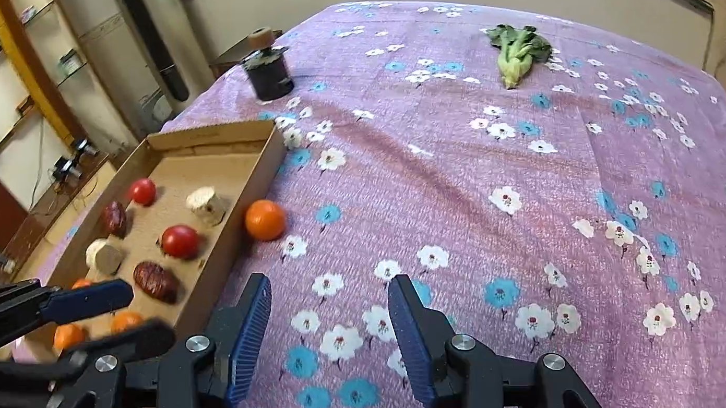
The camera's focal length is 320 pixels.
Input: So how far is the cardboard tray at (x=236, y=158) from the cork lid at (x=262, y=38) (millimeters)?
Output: It's about 164 mm.
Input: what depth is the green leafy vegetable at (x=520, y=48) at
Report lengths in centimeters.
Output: It's about 32.5 cm away.
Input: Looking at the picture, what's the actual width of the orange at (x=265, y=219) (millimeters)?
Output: I'd say 32 mm.
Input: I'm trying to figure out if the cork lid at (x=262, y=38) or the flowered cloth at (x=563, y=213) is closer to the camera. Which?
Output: The flowered cloth, I think.
